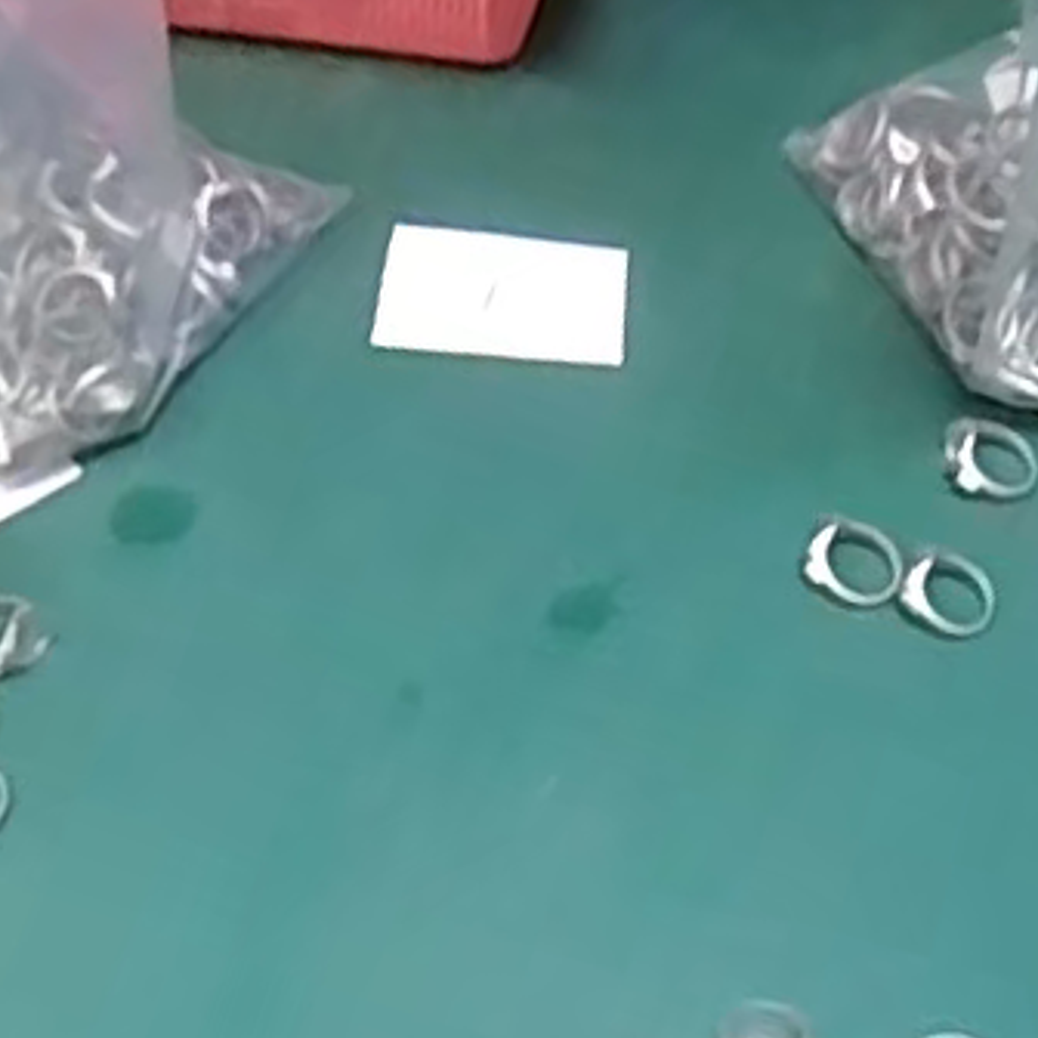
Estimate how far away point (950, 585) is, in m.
0.481
